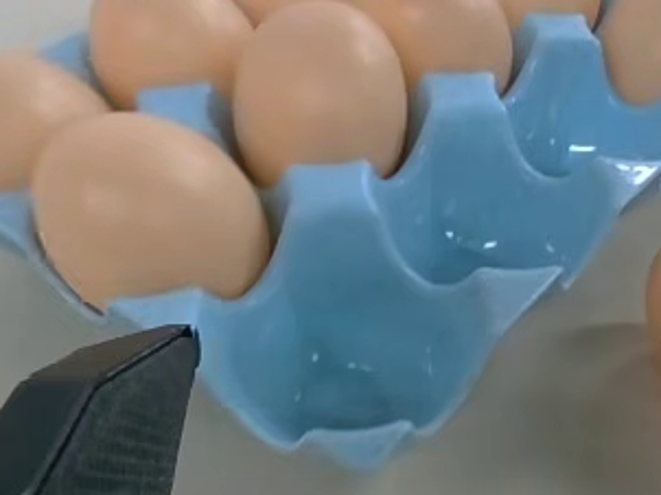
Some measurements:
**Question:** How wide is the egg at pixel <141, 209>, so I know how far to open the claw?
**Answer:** 3.8 cm.

